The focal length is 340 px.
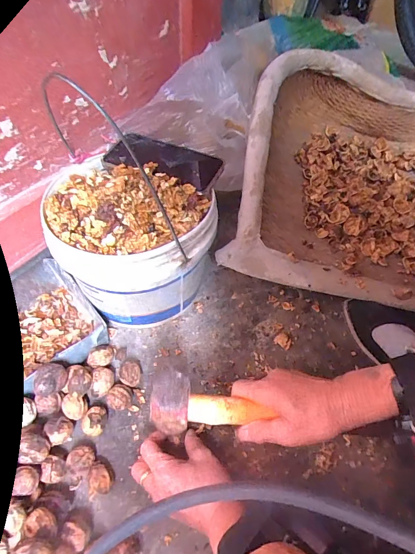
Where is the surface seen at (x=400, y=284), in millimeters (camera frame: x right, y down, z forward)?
(306, 12, 536)

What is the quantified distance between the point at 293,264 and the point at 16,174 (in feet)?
1.31

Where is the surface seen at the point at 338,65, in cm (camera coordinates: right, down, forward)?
(24.6, -39.7, 63.5)

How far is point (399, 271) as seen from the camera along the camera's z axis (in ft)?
1.84

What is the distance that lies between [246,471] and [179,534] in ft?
0.31

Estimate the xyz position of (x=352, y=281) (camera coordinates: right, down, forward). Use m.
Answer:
(0.222, 0.007, 0.519)

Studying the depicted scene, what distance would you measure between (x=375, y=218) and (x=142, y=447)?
0.53 m

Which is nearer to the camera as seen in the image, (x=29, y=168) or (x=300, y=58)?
(x=29, y=168)

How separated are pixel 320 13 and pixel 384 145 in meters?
0.90

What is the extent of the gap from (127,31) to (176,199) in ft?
0.85

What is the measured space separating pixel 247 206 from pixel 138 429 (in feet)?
1.11

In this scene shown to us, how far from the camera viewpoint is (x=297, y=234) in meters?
0.56

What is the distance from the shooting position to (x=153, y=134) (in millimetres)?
516

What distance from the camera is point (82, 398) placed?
409 millimetres

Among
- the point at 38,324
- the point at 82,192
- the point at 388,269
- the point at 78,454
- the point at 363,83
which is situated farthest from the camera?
the point at 363,83

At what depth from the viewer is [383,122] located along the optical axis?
728 mm

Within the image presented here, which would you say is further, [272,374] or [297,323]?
[297,323]

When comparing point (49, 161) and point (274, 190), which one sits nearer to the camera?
point (49, 161)

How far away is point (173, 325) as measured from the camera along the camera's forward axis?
0.51m

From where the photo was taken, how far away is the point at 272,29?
817 mm

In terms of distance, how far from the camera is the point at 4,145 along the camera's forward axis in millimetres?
400

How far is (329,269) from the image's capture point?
0.53 metres

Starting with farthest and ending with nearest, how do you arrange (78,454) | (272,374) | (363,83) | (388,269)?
1. (363,83)
2. (388,269)
3. (78,454)
4. (272,374)
